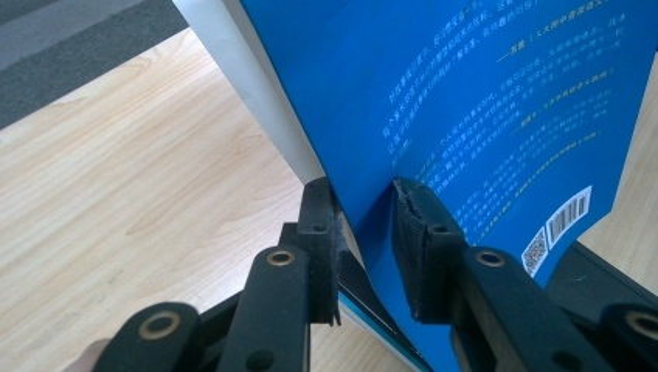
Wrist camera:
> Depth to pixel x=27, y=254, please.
roughly 28.5 centimeters
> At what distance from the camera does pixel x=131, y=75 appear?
roughly 38.0 centimeters
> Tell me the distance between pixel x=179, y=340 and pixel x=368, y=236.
roughly 5.9 centimeters
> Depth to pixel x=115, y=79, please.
roughly 37.5 centimeters
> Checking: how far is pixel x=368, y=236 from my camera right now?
roughly 10.1 centimeters
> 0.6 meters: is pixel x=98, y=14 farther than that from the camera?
yes
